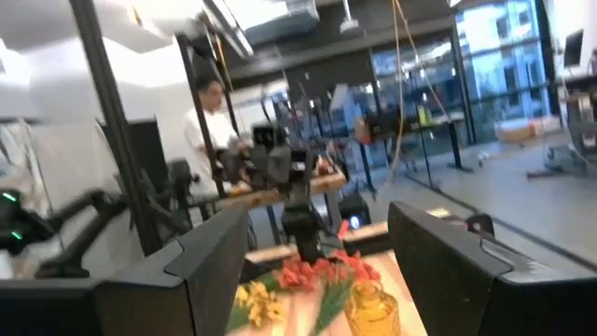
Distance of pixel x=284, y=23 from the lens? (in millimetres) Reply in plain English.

Pixel x=284, y=23 lies at roughly 3107 millimetres from the camera.

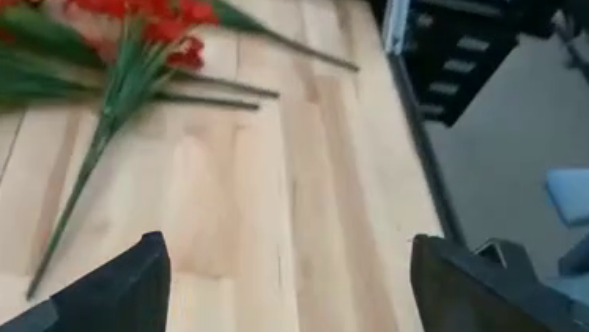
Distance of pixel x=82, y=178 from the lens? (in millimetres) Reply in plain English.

Pixel x=82, y=178 lies at roughly 373 millimetres from the camera.

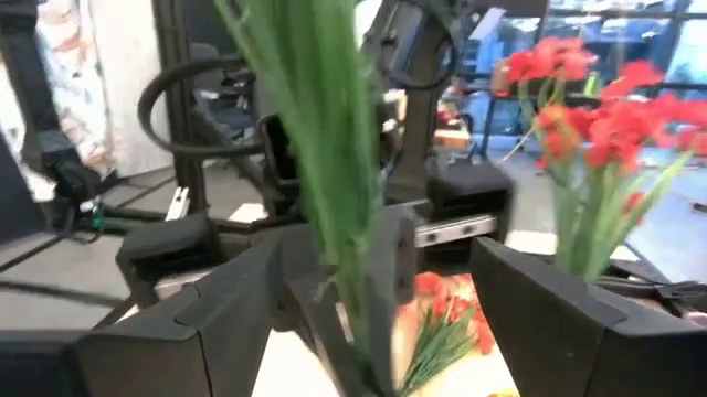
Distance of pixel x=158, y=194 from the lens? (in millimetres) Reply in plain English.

Pixel x=158, y=194 lies at roughly 2743 millimetres from the camera.

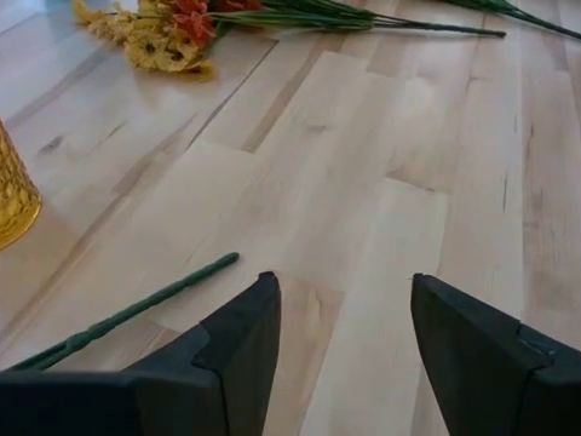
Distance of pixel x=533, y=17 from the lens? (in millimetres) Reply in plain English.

Pixel x=533, y=17 lies at roughly 411 millimetres from the camera.

